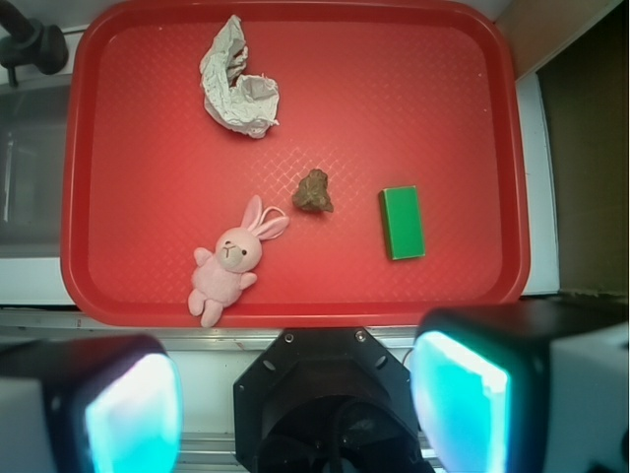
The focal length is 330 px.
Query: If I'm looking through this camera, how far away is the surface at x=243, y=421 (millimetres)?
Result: Roughly 256mm from the viewpoint.
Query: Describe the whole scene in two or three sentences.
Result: A red tray holds a crumpled piece of paper, a small brown lump that looks like a rock, a green block and a pink plush rabbit. Parts of a black gripper with glowing blue-green pads show along the bottom edge. A cardboard-like brown surface is visible on the right.
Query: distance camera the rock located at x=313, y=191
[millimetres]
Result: Maybe 259mm.
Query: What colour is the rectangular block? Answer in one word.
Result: Green
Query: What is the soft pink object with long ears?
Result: It is a plush toy rabbit.
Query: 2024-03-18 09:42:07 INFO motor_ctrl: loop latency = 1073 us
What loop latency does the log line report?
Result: The log line reports a loop latency of 1073 us.
